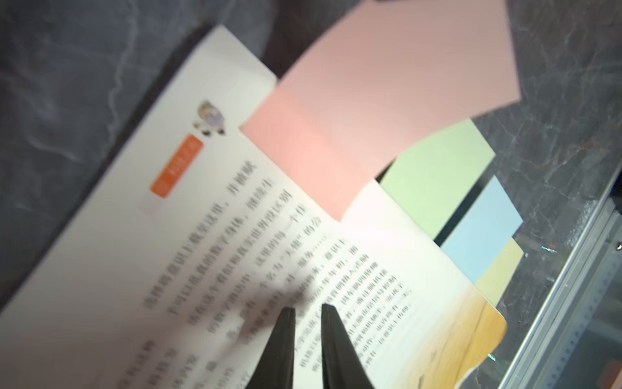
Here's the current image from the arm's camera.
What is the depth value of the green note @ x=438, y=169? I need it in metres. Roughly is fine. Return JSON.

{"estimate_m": 0.12}

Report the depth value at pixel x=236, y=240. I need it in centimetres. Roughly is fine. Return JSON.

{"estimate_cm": 8}

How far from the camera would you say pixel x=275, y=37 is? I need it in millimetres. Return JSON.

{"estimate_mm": 78}

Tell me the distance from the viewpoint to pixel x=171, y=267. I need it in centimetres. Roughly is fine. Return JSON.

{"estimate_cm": 8}

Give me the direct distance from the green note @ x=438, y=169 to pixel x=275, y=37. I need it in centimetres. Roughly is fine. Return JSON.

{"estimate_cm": 10}

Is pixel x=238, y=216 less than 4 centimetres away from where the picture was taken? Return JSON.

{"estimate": false}

